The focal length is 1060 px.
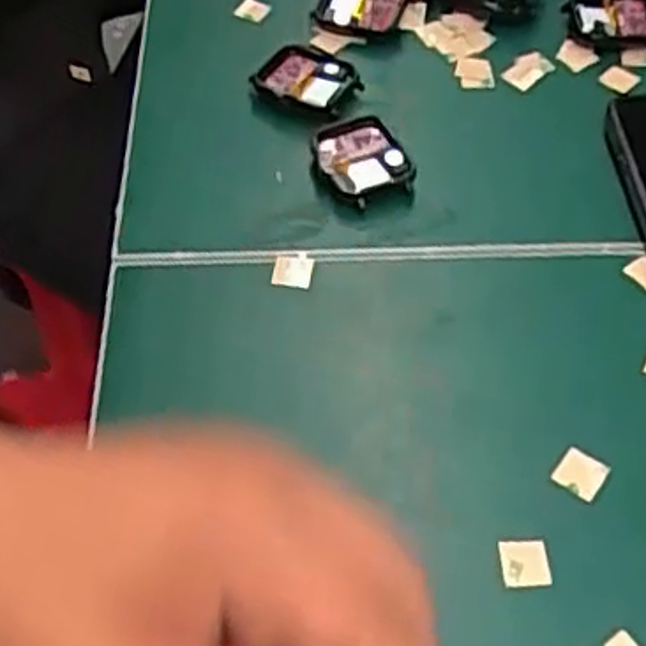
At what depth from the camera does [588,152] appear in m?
0.47

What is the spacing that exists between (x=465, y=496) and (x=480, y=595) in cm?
3.4

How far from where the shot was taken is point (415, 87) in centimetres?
50.0

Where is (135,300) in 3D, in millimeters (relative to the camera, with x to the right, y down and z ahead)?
(-76, -9, 430)

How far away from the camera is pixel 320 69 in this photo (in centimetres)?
49.4

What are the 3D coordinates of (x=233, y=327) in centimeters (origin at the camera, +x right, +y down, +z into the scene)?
(-3.6, 0.2, 42.3)

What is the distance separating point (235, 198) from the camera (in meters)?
0.45

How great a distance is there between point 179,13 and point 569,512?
323 millimetres

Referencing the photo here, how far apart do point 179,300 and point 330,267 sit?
0.208 feet

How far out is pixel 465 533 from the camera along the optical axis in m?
0.36

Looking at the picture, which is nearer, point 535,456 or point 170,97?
point 535,456

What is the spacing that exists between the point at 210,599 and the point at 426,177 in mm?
256

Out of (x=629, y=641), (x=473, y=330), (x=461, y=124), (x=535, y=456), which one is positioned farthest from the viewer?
(x=461, y=124)

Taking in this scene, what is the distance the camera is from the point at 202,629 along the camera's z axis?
0.25 metres

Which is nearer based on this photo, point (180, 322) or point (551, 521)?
point (551, 521)

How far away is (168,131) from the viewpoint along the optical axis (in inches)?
18.54

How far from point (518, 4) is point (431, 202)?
136mm

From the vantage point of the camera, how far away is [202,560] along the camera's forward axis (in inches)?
9.97

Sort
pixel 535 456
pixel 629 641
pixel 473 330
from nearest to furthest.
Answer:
pixel 629 641, pixel 535 456, pixel 473 330

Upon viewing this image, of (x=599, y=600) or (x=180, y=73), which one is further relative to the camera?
(x=180, y=73)

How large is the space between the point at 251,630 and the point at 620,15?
379mm

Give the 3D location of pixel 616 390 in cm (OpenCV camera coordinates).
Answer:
(11.0, 2.5, 39.9)

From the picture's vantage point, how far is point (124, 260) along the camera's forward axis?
43.2cm
